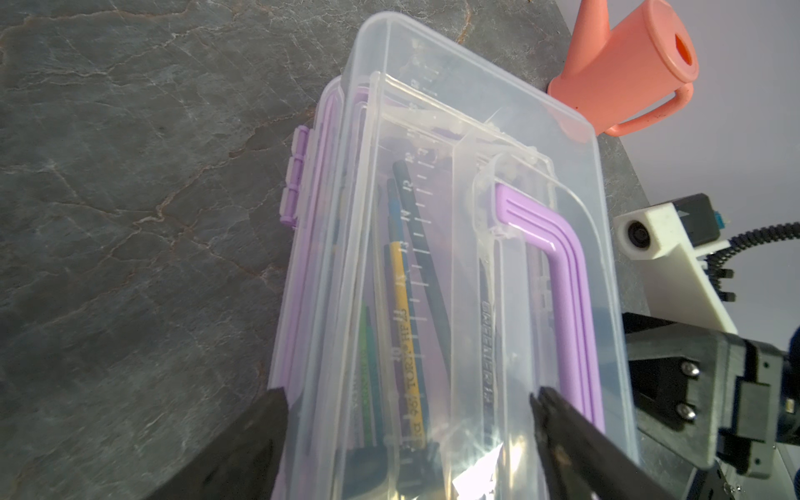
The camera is twenty centimetres above the work surface.
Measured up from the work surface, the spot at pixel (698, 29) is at eleven centimetres.
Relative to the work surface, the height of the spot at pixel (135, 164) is zero centimetres.
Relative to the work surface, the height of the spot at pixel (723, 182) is seven centimetres.
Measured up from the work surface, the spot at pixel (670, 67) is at eleven centimetres.
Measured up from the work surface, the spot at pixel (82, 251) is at zero centimetres.
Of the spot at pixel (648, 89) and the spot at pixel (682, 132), the spot at pixel (682, 132) is lower.
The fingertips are eleven centimetres off the work surface.
